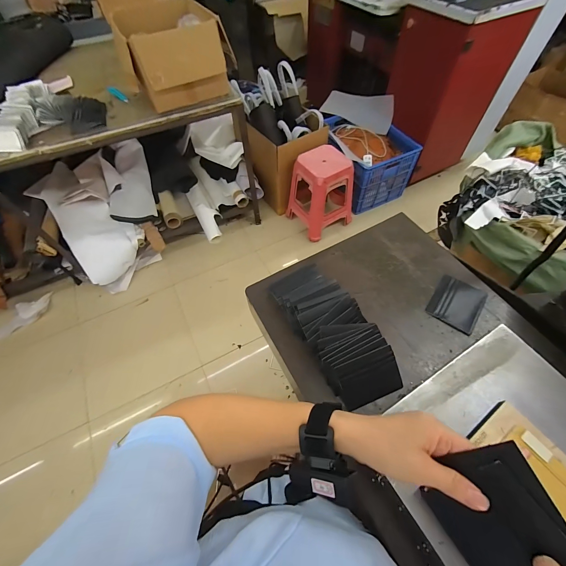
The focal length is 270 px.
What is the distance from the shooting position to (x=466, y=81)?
1558mm

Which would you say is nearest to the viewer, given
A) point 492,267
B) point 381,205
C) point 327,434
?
point 327,434

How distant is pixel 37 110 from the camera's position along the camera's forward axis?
1.182 m

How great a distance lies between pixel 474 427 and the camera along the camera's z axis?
38.9cm

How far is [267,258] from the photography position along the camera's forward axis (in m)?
2.019

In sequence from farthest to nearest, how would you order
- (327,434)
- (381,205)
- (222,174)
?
(381,205)
(222,174)
(327,434)

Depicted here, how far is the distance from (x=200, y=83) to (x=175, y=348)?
52.72 inches

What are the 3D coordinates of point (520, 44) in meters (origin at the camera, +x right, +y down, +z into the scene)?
(1.282, -1.287, 1.470)

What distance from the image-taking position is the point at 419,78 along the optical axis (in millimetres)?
1596

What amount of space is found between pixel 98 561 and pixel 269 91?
2.033 m

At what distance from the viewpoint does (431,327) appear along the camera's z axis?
0.501 meters

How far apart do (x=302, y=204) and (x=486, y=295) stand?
4.920 feet

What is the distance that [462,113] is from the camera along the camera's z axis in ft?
5.687

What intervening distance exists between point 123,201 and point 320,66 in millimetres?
1918

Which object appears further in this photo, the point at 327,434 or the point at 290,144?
the point at 290,144

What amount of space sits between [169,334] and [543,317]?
1.615 metres

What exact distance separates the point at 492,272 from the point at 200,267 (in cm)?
158.8

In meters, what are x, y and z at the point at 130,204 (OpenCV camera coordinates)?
(-0.936, -0.479, 1.669)

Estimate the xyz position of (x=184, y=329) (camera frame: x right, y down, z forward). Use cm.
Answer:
(-58.6, 27.5, 162.1)

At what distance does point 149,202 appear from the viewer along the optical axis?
5.630 ft

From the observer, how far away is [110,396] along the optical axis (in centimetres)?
142.8

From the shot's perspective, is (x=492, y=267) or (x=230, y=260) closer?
(x=492, y=267)

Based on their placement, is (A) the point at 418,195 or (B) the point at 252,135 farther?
(A) the point at 418,195
